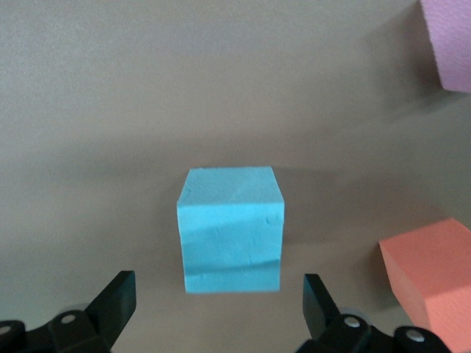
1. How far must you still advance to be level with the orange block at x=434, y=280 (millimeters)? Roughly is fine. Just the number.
17
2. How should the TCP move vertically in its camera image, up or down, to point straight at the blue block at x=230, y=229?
up
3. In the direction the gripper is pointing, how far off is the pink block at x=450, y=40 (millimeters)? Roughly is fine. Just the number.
10
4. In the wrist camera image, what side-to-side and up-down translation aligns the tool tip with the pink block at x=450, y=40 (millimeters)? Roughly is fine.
132 right, 141 up
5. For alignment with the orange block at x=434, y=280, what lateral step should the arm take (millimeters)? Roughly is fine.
137 right
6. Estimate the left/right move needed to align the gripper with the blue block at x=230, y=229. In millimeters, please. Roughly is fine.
7 right
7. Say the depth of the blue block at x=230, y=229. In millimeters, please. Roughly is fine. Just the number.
152
